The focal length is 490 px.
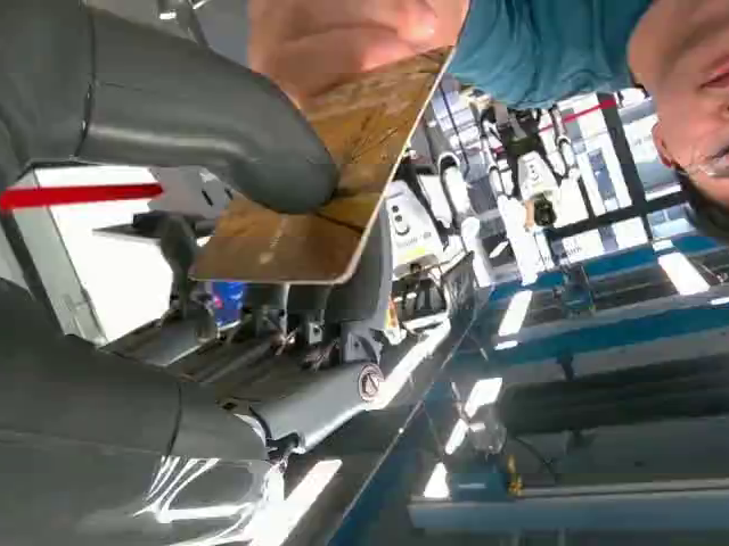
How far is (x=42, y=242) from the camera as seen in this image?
2923mm

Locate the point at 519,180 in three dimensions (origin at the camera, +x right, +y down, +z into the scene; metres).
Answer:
(1.211, -0.728, 3.943)

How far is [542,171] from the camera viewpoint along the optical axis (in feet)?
12.863

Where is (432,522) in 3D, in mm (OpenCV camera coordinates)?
(317, 1186, 2338)

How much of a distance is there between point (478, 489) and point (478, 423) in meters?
0.273

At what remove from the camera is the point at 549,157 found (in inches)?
154.87

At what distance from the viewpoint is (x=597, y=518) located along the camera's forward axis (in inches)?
81.78

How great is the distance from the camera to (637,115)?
219.95 inches

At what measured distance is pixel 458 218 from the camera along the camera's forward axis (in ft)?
7.217

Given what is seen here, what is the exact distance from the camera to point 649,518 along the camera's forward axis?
6.607 feet

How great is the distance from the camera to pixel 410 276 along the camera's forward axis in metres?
2.203

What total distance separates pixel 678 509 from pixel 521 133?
9.362 feet

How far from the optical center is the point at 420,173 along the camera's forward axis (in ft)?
7.175

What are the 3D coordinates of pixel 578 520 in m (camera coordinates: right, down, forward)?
(0.895, 1.045, 2.107)
